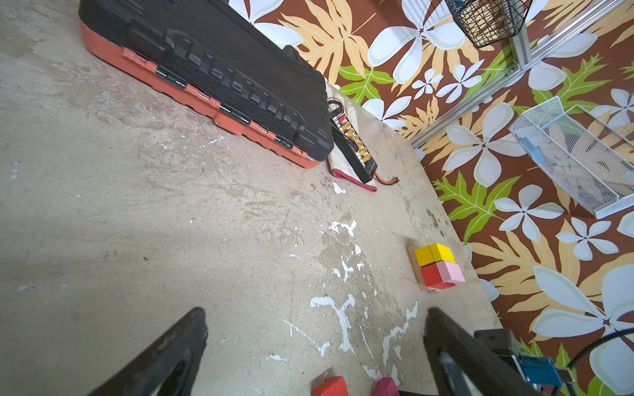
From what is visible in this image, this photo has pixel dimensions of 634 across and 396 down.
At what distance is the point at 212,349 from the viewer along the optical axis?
6.38 inches

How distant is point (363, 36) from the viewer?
54.4 cm

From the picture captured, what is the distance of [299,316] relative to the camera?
219 millimetres

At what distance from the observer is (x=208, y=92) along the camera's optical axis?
22.7 centimetres

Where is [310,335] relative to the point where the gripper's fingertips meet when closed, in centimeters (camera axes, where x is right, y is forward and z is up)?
(-0.4, 12.4, -7.7)

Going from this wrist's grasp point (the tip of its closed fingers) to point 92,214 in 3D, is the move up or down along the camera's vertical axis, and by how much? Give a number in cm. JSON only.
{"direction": "up", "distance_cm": 3.8}

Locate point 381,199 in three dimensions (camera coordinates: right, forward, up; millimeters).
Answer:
(136, 462, -9)

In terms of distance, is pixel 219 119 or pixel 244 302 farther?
pixel 219 119

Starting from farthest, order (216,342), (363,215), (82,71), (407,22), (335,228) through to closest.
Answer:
(407,22) → (363,215) → (335,228) → (82,71) → (216,342)

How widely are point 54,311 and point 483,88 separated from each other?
41.26 inches

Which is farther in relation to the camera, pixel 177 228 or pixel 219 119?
pixel 219 119

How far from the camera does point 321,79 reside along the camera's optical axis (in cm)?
38.6

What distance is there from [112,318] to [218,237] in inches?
3.28

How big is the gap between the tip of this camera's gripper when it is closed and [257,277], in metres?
0.13

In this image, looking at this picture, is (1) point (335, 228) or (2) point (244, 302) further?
(1) point (335, 228)

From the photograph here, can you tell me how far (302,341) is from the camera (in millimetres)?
210

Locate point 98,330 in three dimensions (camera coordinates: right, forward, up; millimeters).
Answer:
(-128, 131, -74)

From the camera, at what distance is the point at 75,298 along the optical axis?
13.1 centimetres

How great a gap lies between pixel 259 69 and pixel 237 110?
0.206 ft

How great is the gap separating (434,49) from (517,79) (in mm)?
340

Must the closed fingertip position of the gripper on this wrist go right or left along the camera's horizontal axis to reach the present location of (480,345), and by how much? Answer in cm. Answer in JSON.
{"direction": "right", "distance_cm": 5.5}

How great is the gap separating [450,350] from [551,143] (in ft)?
2.55

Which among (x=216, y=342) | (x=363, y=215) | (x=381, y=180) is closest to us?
(x=216, y=342)

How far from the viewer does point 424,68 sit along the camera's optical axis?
657mm

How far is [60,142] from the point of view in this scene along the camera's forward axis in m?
0.16

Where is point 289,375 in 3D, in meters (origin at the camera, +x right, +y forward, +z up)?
(-0.022, 0.188, -0.142)

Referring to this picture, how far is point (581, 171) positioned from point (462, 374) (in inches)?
30.36
